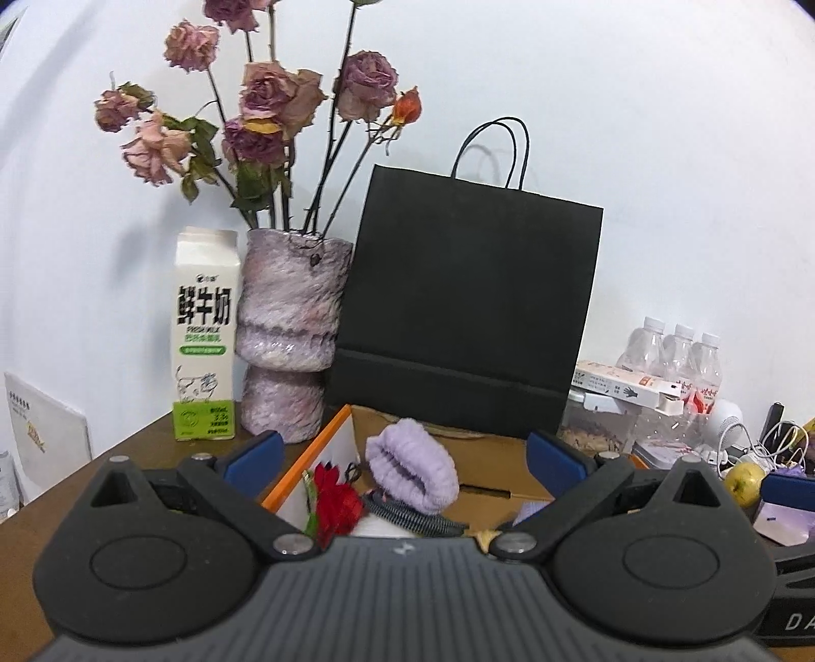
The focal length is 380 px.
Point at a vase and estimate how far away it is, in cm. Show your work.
Pixel: (295, 276)
Edges: (280, 370), (301, 234)
Apparent span = √((301 − 280)² + (370 − 234)²) = 138 px
Actual span ≈ 14.1 cm
Depth = focal length × actual span / apparent span = 380 × 14.1 / 138 = 38.8 cm
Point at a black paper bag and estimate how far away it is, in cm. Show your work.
Pixel: (468, 291)
Edges: (441, 424), (487, 185)
Apparent span = √((487 − 441)² + (424 − 185)²) = 243 px
Actual span ≈ 25.4 cm
Depth = focal length × actual span / apparent span = 380 × 25.4 / 243 = 39.7 cm
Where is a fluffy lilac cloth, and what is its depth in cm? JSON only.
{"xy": [408, 463], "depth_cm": 32.0}
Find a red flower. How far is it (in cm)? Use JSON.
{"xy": [337, 508], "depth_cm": 23.1}
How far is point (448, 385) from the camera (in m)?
0.388
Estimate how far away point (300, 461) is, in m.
0.258
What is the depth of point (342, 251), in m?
0.392
